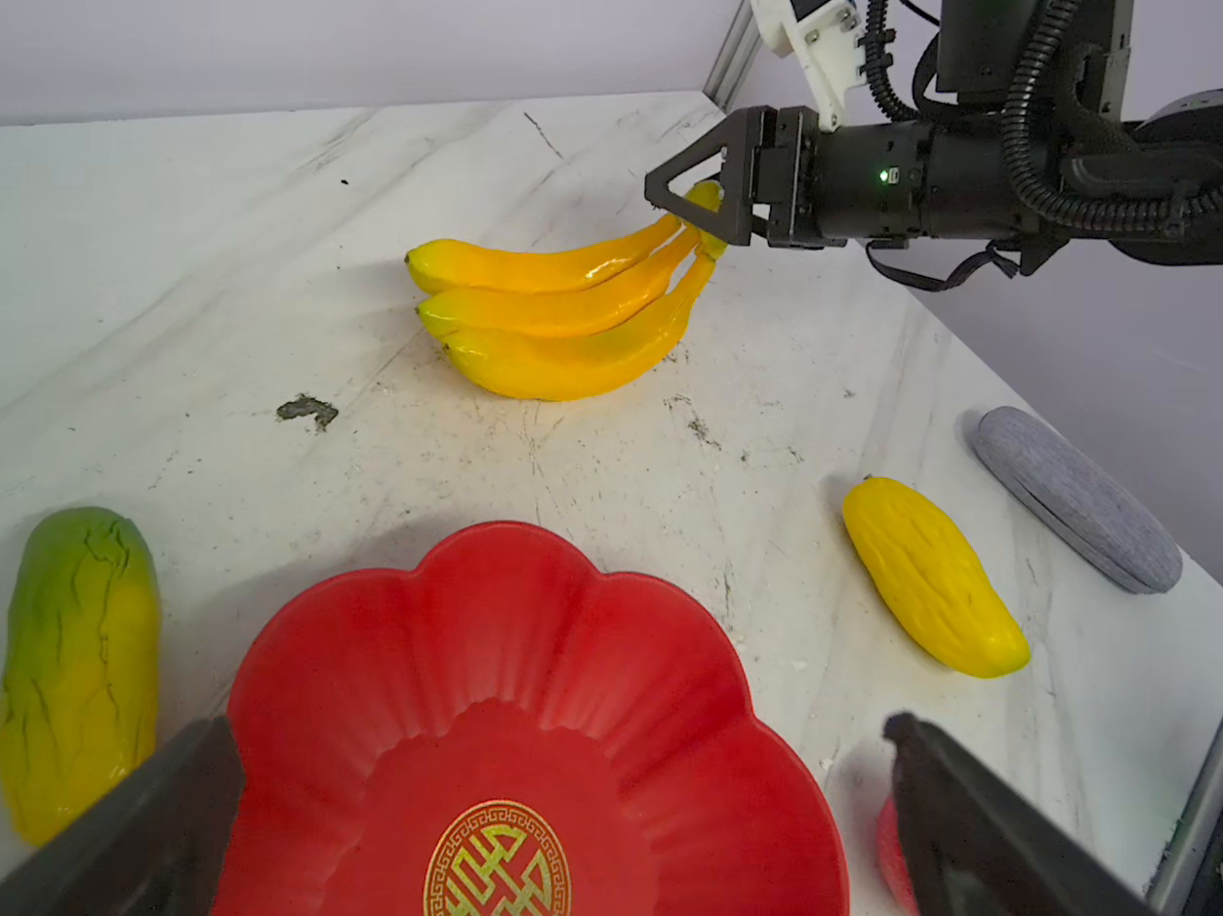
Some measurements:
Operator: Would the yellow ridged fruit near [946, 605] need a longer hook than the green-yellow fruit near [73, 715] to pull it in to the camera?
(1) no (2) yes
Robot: 2
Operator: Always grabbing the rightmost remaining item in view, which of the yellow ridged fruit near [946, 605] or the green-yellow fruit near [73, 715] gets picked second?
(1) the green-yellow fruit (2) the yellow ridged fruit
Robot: 1
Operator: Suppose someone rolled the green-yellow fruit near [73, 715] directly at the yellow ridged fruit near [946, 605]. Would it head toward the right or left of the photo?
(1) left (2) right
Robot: 2
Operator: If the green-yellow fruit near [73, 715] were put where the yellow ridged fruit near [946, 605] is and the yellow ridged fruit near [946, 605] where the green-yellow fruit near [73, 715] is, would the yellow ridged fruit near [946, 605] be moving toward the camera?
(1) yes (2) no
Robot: 1
